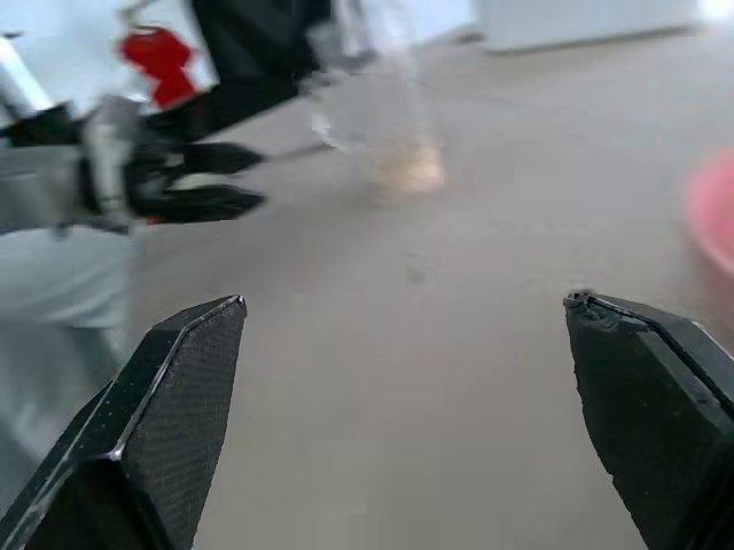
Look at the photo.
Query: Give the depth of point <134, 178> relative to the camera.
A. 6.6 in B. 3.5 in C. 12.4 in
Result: C
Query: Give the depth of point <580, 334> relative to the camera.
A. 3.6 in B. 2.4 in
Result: A
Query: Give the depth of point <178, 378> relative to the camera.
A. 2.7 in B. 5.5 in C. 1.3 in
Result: A
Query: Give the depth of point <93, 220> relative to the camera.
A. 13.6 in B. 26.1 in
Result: A
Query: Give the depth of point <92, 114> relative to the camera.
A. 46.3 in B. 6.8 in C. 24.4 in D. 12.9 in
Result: D
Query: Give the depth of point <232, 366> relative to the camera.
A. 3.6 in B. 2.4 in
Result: A
